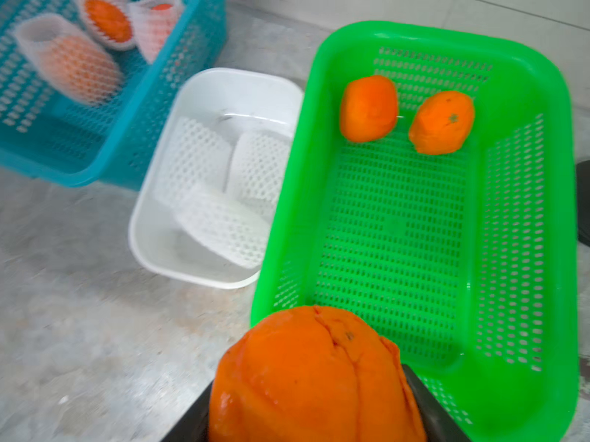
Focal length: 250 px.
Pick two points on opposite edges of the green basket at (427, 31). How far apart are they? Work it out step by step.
Physical span ≈ 26.9 cm
Edge pixels: (281, 188), (576, 262)
Apparent span = sqrt((576 - 281)^2 + (262 - 188)^2) = 304 px
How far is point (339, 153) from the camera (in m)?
0.348
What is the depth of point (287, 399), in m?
0.064
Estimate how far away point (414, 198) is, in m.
0.331
